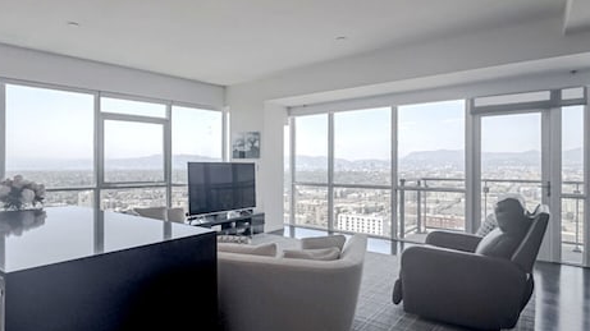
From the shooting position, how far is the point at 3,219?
2087 mm

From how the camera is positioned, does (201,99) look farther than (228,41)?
Yes

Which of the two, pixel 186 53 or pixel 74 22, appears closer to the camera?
pixel 74 22

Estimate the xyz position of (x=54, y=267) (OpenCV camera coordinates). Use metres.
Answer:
(-0.81, 0.35, 1.18)

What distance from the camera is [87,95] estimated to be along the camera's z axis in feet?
17.0

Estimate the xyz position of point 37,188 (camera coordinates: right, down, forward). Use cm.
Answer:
(-187, 17, 255)

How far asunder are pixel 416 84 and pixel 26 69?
5.15 m

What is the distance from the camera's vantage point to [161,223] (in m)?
1.99

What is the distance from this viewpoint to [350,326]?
7.86 ft

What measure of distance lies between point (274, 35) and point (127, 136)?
292 centimetres

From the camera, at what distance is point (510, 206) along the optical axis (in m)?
2.93

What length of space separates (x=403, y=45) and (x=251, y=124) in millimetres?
2953

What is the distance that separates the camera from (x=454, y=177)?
5591 mm

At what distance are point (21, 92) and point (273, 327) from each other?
14.8 ft

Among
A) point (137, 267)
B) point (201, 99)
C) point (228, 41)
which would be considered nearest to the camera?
point (137, 267)

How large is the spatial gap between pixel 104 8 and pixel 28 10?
29.2 inches

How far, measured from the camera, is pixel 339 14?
376cm

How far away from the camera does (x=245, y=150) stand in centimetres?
674

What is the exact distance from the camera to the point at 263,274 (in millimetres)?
2263

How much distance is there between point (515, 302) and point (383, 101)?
12.8 ft

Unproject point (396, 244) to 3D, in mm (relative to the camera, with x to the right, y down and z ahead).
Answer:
(1560, 1245, 5822)

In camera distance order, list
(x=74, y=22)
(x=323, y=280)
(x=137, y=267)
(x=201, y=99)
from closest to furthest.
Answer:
(x=137, y=267) → (x=323, y=280) → (x=74, y=22) → (x=201, y=99)

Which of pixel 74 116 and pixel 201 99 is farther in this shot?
pixel 201 99
